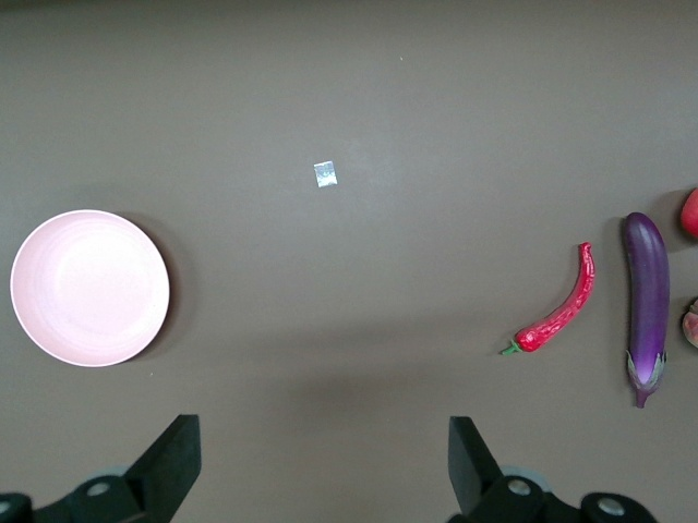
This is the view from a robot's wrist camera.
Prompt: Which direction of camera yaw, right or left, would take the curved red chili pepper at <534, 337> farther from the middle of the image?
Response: left

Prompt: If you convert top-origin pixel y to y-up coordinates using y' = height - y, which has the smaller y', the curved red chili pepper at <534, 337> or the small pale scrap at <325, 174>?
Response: the curved red chili pepper

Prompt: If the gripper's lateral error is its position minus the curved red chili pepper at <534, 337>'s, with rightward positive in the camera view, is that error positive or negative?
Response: negative

